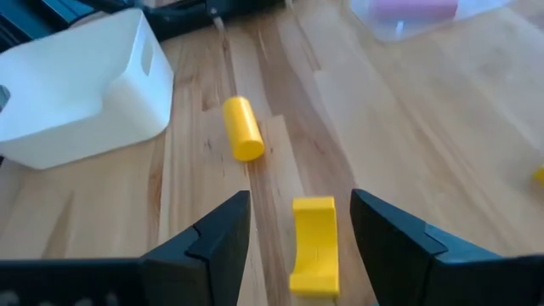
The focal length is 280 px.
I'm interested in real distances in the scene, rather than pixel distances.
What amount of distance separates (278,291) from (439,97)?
222mm

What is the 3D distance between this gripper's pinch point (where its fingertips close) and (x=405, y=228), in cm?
4.4

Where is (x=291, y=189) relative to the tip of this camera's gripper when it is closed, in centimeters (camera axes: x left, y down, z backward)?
(-0.2, 1.2, -12.9)

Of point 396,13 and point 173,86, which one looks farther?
point 173,86

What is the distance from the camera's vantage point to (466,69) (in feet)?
0.88

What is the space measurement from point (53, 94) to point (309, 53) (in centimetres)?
34.4

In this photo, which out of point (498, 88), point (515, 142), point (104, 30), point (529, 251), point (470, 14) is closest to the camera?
point (529, 251)

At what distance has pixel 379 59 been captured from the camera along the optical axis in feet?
0.98

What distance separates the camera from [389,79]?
0.28m

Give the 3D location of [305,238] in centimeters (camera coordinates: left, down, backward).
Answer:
(-2.0, 6.0, -19.6)

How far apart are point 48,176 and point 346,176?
333mm

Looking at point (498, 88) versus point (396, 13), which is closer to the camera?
point (498, 88)

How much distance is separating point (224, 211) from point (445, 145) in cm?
21.3

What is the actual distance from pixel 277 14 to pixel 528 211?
36.5 centimetres

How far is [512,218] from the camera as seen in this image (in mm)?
188

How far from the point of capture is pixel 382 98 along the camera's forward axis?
0.889 feet

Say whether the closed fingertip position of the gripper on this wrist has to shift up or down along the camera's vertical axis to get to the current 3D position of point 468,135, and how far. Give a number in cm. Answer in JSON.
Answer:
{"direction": "up", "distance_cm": 3.4}

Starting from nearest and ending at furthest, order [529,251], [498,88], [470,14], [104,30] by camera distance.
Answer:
[529,251]
[498,88]
[470,14]
[104,30]

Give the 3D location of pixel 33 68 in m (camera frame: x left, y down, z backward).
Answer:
(0.308, -0.108, -0.344)

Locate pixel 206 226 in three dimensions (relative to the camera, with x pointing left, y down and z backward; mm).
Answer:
(19, 20, -74)

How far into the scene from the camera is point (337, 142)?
25.4 cm

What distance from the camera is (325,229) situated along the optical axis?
193 mm

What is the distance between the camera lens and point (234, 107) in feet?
0.89

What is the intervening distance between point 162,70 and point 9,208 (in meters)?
0.23

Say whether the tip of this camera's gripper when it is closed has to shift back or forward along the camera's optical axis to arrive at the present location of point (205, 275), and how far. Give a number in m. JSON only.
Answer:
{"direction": "back", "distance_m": 0.051}

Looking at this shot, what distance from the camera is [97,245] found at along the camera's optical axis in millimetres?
251

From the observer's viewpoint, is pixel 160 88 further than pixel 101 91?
No
